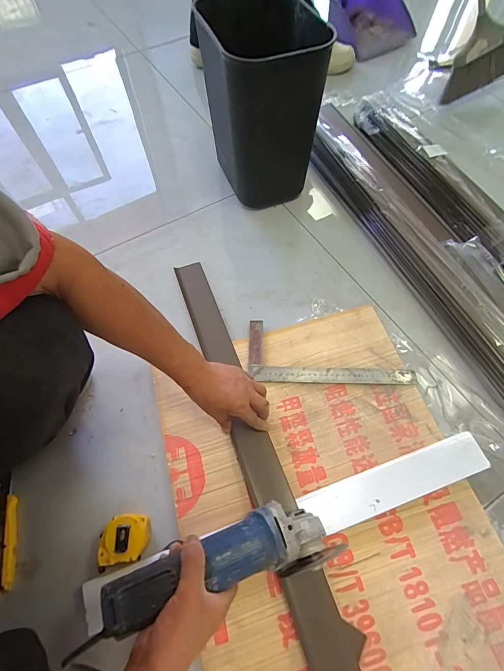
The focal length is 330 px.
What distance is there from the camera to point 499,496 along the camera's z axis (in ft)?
1.71

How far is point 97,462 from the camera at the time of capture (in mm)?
555

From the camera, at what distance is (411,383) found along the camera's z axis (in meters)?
0.59

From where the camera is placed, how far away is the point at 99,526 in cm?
50.6

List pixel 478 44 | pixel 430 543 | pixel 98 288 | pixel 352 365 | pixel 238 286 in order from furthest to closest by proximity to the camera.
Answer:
pixel 478 44
pixel 238 286
pixel 352 365
pixel 430 543
pixel 98 288

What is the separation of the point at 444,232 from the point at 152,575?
885 millimetres

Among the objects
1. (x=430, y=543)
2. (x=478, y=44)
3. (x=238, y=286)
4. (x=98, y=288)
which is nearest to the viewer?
(x=98, y=288)

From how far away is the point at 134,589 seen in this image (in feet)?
1.16

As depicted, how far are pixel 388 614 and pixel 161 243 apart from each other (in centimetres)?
79.0

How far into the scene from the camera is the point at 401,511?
50.4cm

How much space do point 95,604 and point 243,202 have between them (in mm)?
806

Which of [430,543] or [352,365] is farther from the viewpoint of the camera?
[352,365]

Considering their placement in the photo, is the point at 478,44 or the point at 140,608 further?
the point at 478,44

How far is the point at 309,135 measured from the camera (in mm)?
699

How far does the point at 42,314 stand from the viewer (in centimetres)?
26.9

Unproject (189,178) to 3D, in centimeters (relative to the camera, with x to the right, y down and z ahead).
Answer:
(-17.2, -43.2, 91.3)

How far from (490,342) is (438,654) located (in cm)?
46.0

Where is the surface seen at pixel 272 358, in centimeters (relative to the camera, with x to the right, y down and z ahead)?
(3.8, 4.3, 62.3)

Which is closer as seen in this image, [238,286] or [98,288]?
[98,288]

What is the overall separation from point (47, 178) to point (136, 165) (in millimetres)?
326

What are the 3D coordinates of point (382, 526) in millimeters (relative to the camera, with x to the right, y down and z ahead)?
(194, 285, 496)

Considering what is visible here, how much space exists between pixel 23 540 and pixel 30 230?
504mm

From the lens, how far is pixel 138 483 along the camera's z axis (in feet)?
1.75
